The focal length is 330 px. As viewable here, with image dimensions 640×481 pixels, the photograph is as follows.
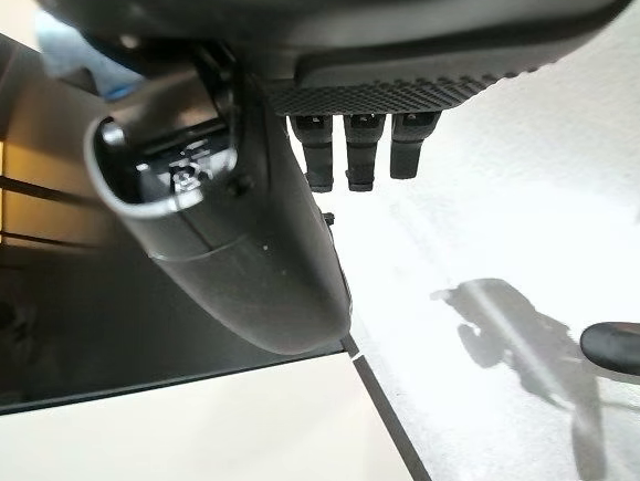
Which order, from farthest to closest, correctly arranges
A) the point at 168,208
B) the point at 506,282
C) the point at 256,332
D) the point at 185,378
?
1. the point at 506,282
2. the point at 185,378
3. the point at 256,332
4. the point at 168,208

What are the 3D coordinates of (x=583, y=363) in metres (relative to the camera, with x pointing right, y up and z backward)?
(0.419, -0.195, -0.526)

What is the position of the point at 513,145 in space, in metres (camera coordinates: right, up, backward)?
(0.362, 0.179, -0.622)

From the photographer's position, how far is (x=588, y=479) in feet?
1.665

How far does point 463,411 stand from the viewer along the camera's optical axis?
61.3cm

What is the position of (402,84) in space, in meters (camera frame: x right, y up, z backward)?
(0.017, 0.033, -0.070)

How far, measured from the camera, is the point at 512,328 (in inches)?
23.05

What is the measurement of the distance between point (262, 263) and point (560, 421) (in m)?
0.680

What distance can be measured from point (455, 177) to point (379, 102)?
64.7 cm

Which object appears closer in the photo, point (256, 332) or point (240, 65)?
point (240, 65)

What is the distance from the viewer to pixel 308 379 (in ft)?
2.065

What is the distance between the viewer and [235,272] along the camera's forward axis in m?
0.068

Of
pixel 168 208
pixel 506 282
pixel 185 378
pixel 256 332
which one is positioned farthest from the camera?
pixel 506 282

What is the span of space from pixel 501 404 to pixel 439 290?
22.0 cm

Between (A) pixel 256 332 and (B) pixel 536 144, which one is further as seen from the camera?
(B) pixel 536 144

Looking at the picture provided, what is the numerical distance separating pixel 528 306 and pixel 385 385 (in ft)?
1.062

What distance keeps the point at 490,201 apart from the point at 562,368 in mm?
307

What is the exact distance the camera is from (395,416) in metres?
0.688

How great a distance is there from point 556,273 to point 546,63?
621 mm

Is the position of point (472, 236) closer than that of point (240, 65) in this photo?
No

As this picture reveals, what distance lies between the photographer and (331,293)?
0.091 metres

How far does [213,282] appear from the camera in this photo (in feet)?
0.234

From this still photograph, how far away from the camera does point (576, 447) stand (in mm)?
523
